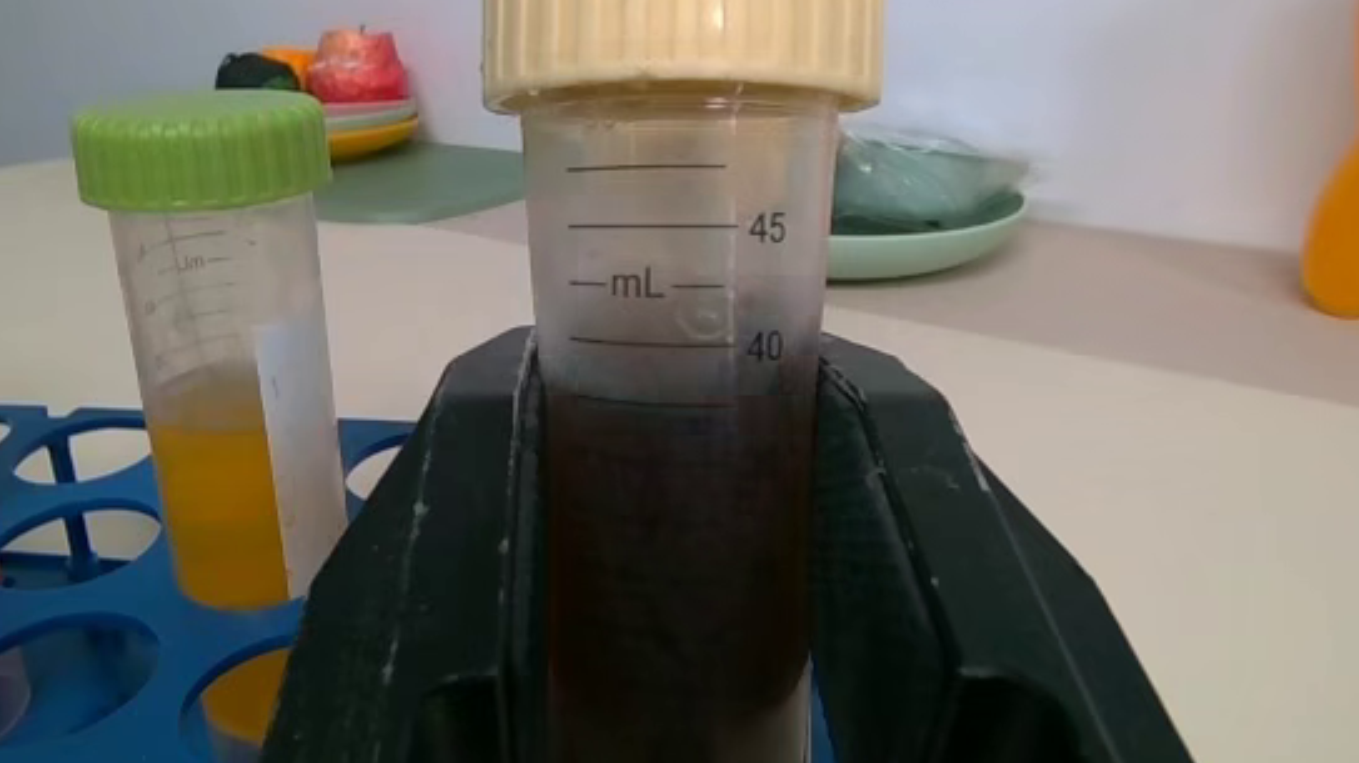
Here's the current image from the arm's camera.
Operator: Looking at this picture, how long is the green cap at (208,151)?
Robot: 3.2 centimeters
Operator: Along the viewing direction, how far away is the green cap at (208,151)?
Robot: 12.5 centimeters
